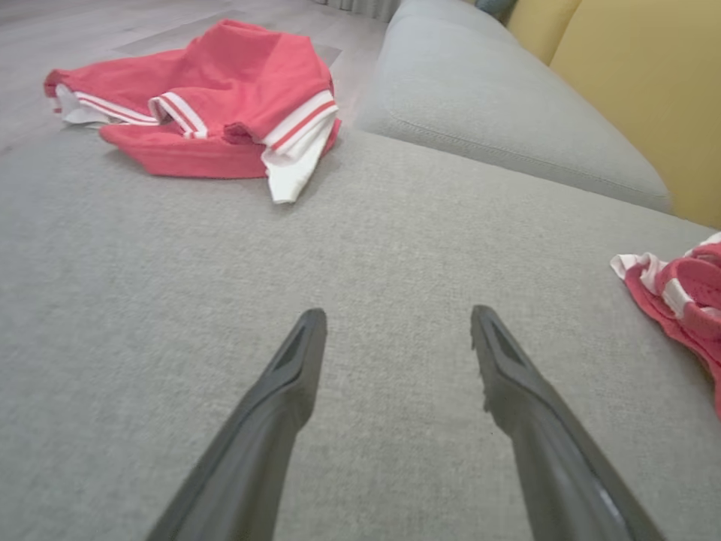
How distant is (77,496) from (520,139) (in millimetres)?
625

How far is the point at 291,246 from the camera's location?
0.220 metres

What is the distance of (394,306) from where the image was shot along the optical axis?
19.7 cm

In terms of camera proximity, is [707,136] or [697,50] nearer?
[707,136]

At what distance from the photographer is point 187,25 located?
1.864 metres

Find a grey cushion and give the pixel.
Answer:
(502,104)

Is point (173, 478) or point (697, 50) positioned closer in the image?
point (173, 478)

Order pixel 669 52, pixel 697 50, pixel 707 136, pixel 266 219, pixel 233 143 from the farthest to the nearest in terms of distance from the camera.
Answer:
pixel 669 52 > pixel 697 50 > pixel 707 136 > pixel 233 143 > pixel 266 219

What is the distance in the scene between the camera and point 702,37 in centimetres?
64.6

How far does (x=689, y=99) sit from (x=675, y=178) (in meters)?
0.166

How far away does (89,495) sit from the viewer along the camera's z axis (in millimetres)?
124

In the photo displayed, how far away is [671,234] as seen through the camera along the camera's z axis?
0.334 m

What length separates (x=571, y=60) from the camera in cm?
118.3

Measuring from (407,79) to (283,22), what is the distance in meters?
2.154

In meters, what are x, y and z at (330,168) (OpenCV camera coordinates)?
(-0.023, -0.081, 0.300)

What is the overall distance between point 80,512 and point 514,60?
3.936 ft

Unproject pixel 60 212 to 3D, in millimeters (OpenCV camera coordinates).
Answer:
(-170, -33, 220)

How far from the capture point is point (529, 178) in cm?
38.0
